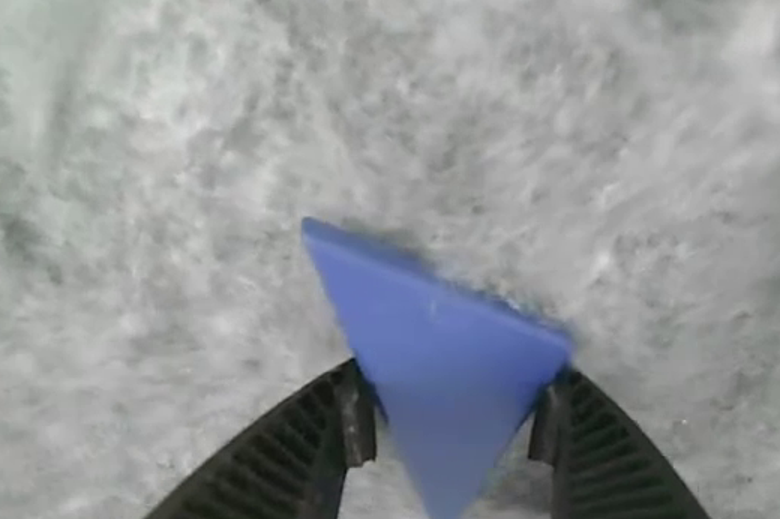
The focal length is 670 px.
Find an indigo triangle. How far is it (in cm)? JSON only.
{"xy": [437, 344], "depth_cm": 11.0}
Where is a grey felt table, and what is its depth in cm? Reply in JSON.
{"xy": [662, 83], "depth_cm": 9.6}
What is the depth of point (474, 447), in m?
0.120
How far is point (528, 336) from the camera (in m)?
0.110
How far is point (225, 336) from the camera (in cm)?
11.7
